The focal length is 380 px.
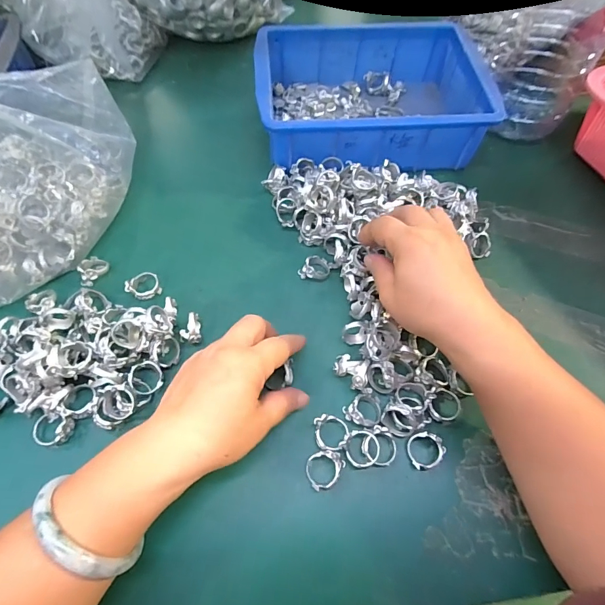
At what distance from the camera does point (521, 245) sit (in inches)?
15.09

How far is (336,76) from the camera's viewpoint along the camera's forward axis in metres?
0.484

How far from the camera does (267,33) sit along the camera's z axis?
0.429m

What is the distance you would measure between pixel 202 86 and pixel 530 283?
1.537 ft

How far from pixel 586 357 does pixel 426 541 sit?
211 mm

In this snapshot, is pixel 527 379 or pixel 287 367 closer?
pixel 527 379

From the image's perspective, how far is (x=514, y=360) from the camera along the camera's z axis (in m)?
0.232

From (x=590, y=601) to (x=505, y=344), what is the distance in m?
0.147

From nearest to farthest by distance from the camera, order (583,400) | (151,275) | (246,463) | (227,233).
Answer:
(583,400) < (246,463) < (151,275) < (227,233)

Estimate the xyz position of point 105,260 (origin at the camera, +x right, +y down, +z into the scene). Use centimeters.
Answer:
(-18.8, -4.0, 36.0)

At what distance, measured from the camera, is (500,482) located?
0.279 meters

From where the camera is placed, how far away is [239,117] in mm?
482

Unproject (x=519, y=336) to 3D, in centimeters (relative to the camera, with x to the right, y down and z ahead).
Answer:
(14.0, 2.2, 24.3)

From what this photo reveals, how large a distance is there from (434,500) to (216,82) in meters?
0.547

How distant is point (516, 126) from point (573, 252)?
0.588 ft

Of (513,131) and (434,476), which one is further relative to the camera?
(513,131)

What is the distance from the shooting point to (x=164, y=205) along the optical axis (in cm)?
40.5

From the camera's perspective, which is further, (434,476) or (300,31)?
(300,31)

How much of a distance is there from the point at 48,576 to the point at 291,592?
14.2cm

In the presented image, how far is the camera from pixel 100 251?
0.366 m

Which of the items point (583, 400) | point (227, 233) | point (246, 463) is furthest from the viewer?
point (227, 233)

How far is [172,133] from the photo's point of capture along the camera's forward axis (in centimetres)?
46.5

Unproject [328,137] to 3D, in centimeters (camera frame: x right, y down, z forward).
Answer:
(2.6, -16.6, 37.9)
